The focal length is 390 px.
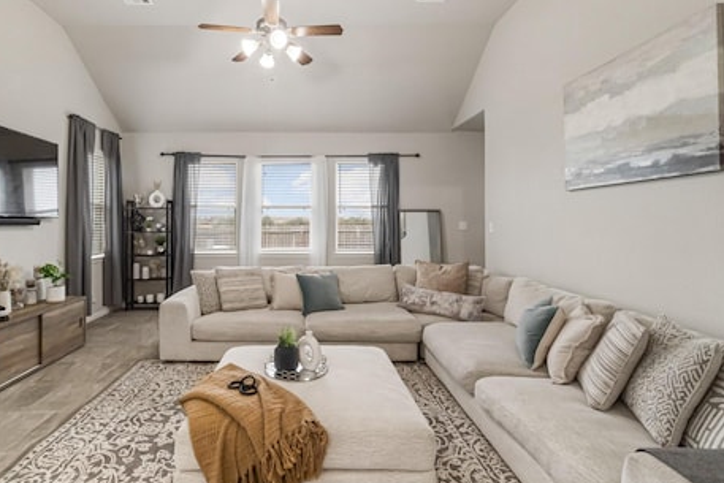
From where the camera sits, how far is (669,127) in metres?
2.21

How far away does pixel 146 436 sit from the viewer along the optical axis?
230 cm

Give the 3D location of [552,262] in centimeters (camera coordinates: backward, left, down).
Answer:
(-342, -158, 16)

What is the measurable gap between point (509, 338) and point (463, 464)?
110 centimetres

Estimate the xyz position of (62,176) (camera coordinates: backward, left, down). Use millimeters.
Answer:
(-4193, 3407, -743)

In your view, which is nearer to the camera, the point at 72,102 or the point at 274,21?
the point at 274,21

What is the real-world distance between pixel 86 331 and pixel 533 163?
4.88 metres

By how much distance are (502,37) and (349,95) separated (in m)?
2.04

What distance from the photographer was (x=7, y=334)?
2.84 meters

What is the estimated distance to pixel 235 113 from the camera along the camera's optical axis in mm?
5497

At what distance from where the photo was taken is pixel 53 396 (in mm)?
2755

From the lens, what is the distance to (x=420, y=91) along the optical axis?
5297 millimetres

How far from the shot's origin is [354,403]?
76.2 inches

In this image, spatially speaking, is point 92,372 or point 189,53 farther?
point 189,53

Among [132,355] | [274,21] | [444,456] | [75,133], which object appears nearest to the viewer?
[444,456]

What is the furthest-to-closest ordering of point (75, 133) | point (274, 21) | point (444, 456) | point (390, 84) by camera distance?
point (390, 84)
point (75, 133)
point (274, 21)
point (444, 456)

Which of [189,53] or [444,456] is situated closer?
[444,456]

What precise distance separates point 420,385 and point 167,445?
70.7 inches

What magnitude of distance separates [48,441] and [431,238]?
4996 millimetres

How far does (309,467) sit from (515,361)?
145 centimetres

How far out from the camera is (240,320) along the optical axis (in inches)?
137

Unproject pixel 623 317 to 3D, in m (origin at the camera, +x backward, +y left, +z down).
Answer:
(-2.09, -1.31, 0.38)

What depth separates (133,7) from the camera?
12.0ft
